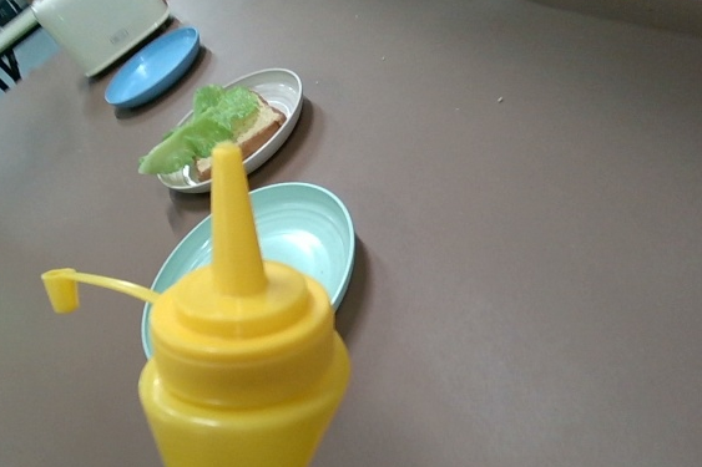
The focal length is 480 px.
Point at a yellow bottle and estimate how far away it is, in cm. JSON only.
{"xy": [243, 381], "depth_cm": 8.9}
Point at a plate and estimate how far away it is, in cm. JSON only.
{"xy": [304, 223], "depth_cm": 41.5}
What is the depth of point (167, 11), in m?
1.019
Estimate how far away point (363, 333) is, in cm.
33.2
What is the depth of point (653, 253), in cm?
27.1
